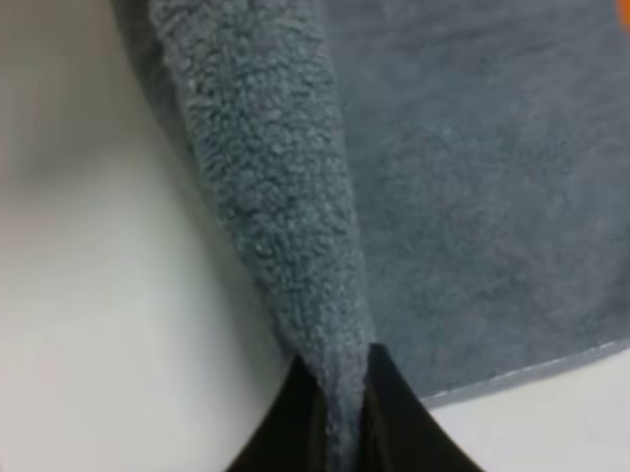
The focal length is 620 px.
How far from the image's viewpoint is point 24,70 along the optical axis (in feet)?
0.735

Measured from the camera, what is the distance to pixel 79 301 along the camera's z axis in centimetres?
24.2

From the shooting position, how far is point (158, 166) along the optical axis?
0.235m

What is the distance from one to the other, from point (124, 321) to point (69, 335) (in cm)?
2.1

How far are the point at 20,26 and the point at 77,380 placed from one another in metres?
0.135

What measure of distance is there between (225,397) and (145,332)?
1.67 inches

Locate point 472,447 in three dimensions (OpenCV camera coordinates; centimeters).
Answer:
(6.9, 9.3, 27.4)

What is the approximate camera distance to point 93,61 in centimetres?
22.6

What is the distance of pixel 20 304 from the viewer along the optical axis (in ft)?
0.784

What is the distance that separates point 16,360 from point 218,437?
85 millimetres

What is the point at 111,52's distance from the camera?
0.226 meters

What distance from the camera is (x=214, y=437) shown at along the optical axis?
10.19 inches

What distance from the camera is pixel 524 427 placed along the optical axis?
0.274 meters

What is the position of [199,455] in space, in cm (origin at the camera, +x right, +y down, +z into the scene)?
(-4.8, 9.1, 25.9)

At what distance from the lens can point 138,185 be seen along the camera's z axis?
236 millimetres

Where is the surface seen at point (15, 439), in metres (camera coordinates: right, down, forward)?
(-0.117, 0.080, 0.245)
